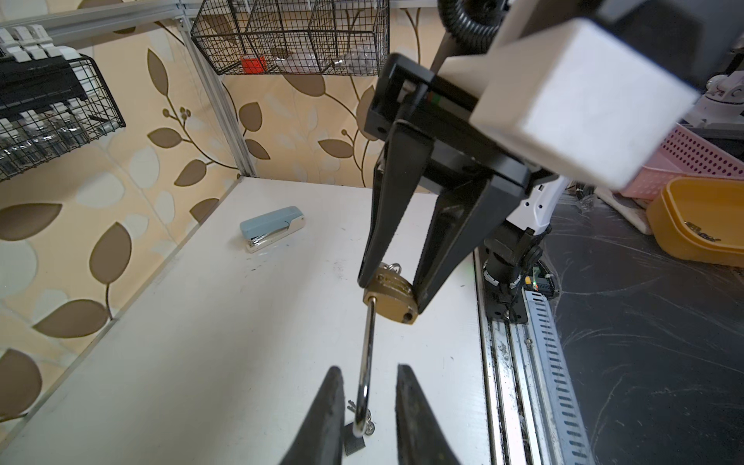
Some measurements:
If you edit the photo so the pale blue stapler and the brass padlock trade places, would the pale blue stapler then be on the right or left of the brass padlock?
right

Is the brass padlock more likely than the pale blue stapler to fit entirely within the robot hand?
yes

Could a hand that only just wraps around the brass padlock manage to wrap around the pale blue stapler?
no

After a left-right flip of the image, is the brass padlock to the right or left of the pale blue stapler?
left

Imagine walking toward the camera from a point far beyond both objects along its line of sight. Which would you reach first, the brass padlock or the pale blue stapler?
the pale blue stapler

